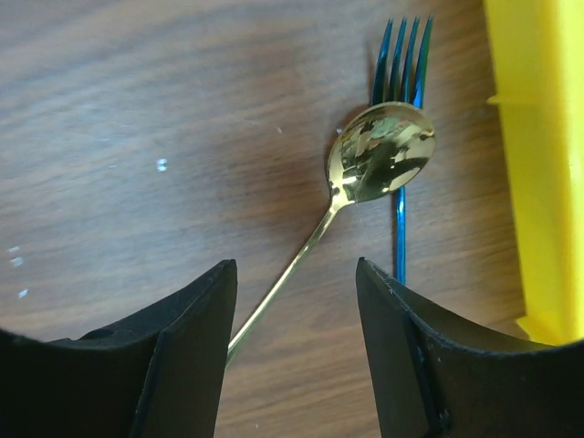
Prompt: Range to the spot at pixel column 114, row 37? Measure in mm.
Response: ~148 mm

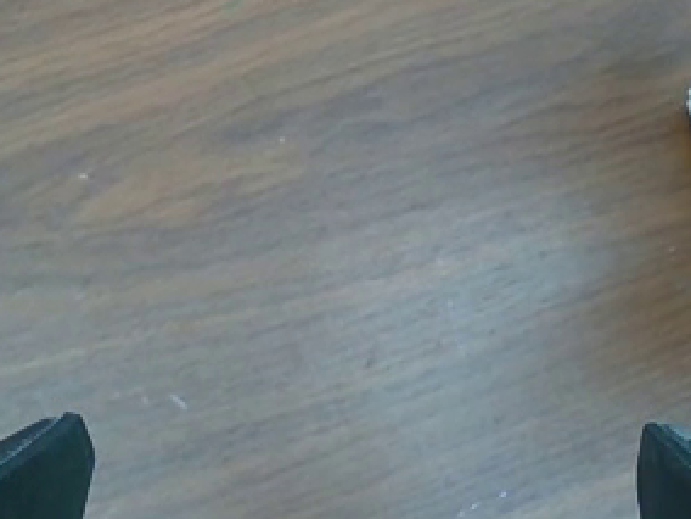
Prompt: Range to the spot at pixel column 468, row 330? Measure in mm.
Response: ~306 mm

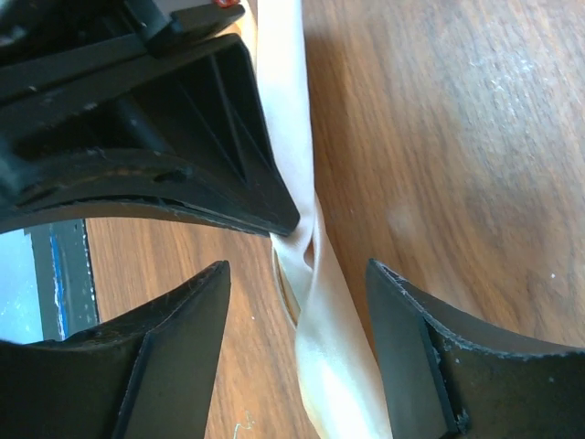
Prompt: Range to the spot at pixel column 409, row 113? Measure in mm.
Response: ~196 mm

